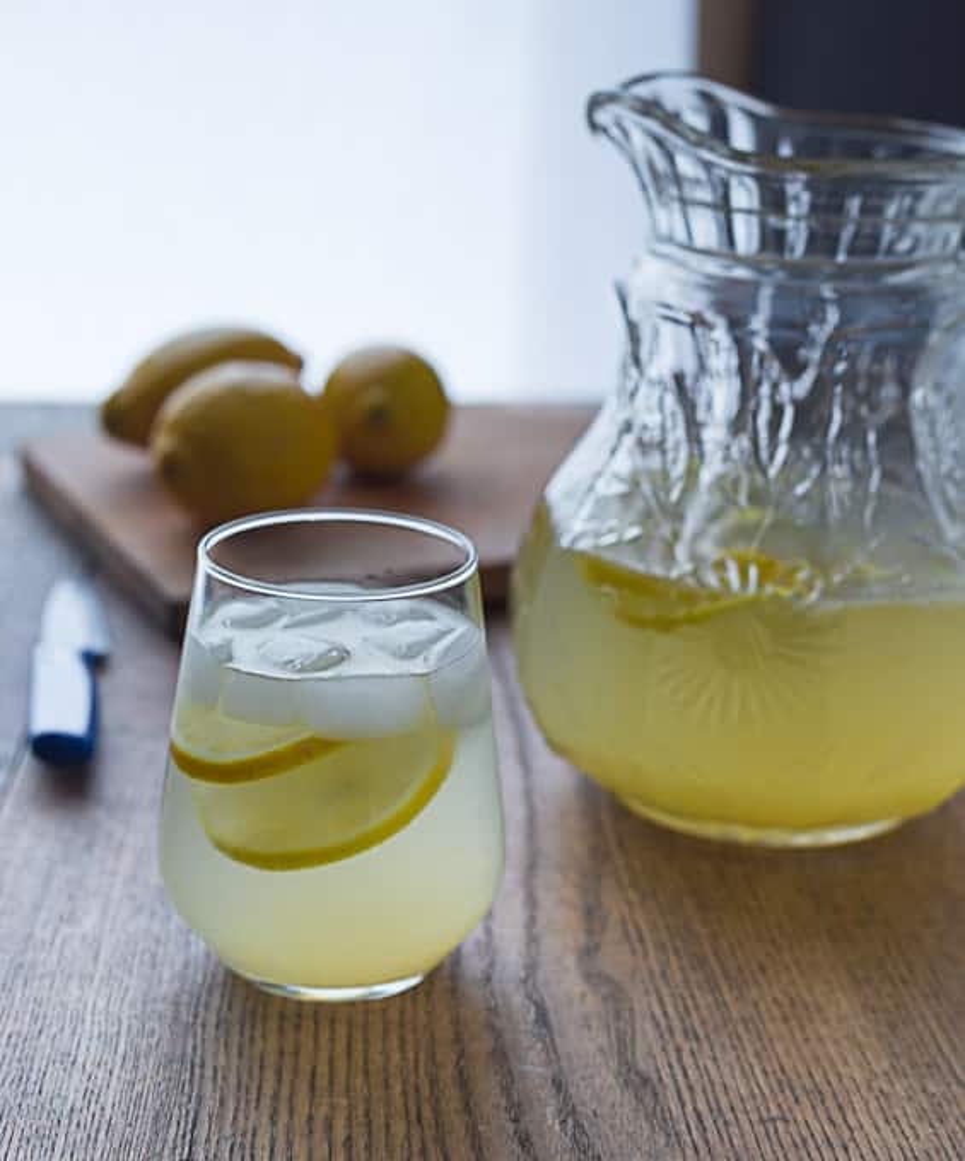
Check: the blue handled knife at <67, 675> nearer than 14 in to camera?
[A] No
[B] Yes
A
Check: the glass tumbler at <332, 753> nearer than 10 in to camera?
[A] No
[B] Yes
A
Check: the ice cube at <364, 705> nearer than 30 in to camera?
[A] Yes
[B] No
A
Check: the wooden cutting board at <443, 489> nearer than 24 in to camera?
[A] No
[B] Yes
A
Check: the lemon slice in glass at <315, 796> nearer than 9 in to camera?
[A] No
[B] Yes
A
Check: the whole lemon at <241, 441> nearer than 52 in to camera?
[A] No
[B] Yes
B
